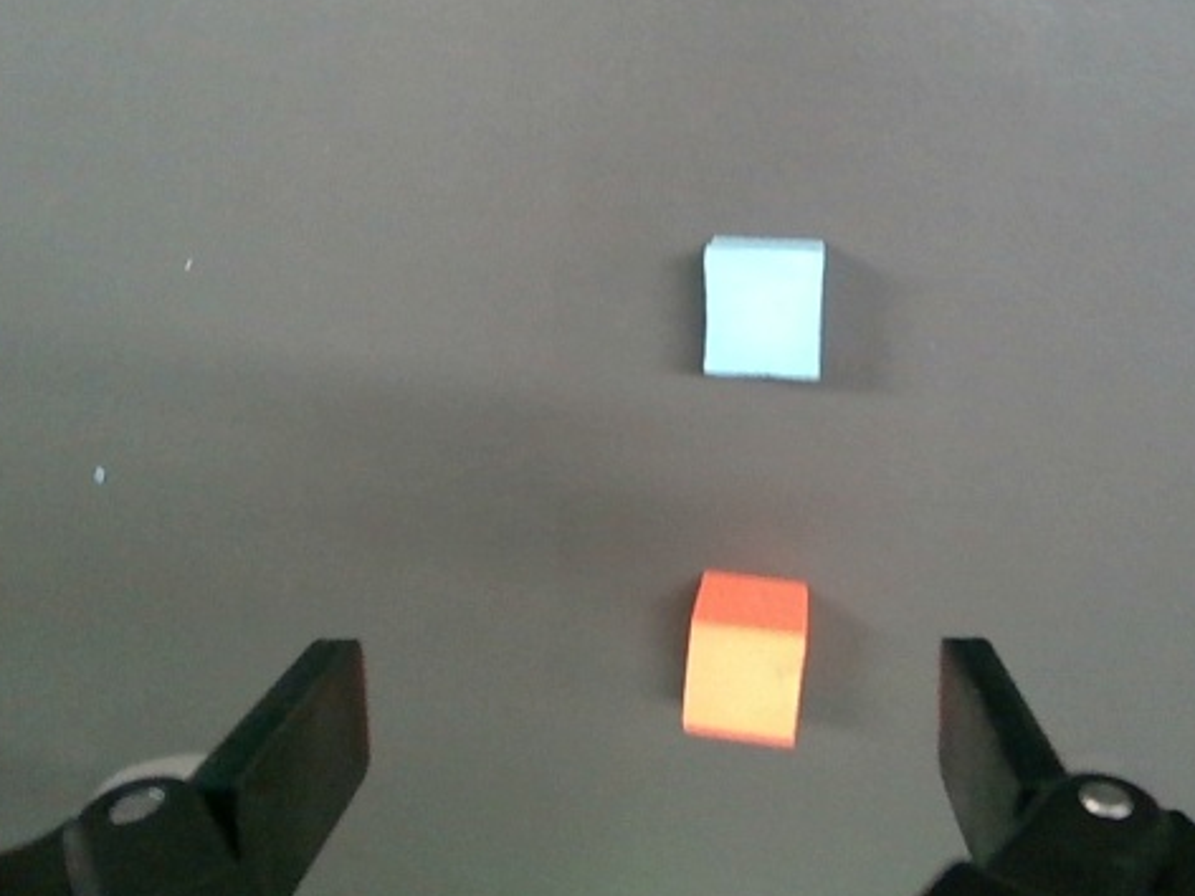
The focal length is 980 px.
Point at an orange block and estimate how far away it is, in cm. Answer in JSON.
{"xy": [750, 621], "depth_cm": 54.0}
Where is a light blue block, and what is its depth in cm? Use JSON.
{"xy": [760, 284], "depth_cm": 49.3}
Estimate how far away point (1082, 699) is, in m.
0.567
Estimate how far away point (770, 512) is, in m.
0.567
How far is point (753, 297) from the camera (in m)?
0.496
